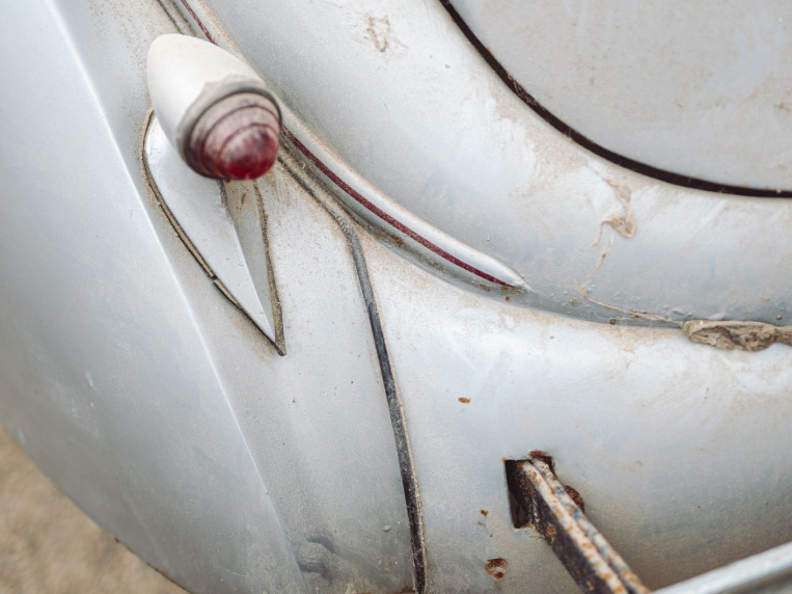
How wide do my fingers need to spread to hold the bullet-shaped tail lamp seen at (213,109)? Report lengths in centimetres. Somewhere near 7.2 cm.
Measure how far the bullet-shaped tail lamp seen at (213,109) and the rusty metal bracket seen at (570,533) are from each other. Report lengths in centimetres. About 37.3 cm, straight-line.
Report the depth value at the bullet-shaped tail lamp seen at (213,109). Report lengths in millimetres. Its depth is about 803 mm.
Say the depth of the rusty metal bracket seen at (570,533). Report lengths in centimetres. The rusty metal bracket seen at (570,533) sits about 84.1 cm away.
